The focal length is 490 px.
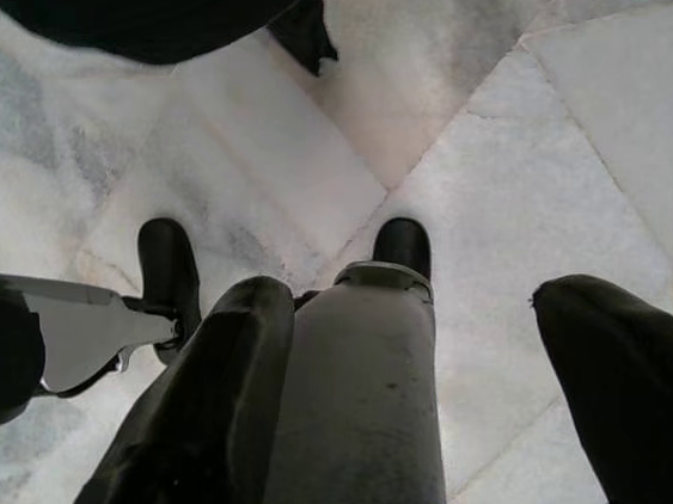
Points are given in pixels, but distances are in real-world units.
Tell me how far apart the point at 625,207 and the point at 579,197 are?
0.183ft

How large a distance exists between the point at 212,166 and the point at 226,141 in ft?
0.123

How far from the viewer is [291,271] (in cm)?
63.5

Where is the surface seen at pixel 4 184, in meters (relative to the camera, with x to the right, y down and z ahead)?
(-0.455, -0.093, 0.674)

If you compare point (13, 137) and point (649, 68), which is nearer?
point (649, 68)

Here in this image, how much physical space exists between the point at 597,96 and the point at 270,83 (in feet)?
1.280

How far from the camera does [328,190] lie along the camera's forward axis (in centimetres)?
61.5

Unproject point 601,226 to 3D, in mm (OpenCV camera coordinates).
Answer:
(320, -31, 581)

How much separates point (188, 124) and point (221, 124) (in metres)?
0.044

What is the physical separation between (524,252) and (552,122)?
15.9cm

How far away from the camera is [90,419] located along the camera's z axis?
0.703m

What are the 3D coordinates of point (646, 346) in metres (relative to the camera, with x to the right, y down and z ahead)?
(0.045, 0.014, 0.069)

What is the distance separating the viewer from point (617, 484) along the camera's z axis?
0.076 meters

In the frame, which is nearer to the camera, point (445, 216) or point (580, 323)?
point (580, 323)

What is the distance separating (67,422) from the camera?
2.325ft

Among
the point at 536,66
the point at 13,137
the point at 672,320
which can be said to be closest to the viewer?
the point at 672,320

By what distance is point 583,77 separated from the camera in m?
0.561

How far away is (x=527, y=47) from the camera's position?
56.4 cm

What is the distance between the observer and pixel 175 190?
0.641 metres

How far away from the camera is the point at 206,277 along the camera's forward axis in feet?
2.139

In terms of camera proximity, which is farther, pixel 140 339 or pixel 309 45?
pixel 309 45

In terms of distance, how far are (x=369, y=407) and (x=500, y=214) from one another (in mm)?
523

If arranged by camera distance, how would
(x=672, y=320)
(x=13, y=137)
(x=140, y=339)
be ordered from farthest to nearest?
(x=13, y=137), (x=140, y=339), (x=672, y=320)
